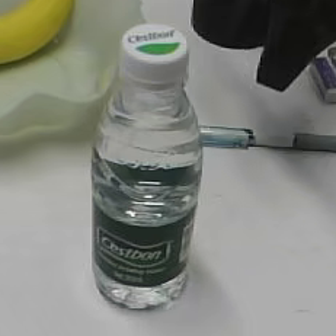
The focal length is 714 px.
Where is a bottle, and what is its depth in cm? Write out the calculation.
Position in the image: (143, 181)
Endpoints: (92, 160), (201, 173)
Span in pixels = √((201 - 92)² + (173 - 160)²) = 110 px
Physical span ≈ 5.5 cm
Distance from the camera = focal length × physical span / span in pixels = 714 × 5.5 / 110 = 35.7 cm
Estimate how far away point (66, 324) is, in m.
0.421
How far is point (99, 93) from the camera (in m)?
0.498
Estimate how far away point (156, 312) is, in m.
0.432
